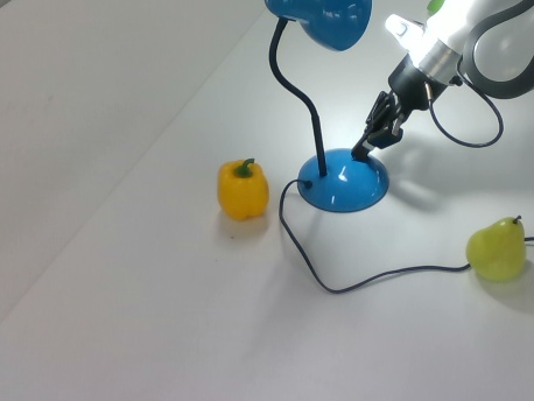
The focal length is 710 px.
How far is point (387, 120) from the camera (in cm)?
101.1
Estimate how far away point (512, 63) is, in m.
0.820
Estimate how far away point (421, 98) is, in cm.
98.7
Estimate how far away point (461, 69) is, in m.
0.964
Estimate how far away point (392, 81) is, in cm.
100.0
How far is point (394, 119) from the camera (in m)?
0.998
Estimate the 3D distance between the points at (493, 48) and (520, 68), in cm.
3.8
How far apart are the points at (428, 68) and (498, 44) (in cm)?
15.0
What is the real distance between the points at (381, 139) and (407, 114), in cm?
5.0
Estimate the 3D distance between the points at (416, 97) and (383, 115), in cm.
6.3
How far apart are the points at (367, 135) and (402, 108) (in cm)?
7.7
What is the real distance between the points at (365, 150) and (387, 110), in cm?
7.8
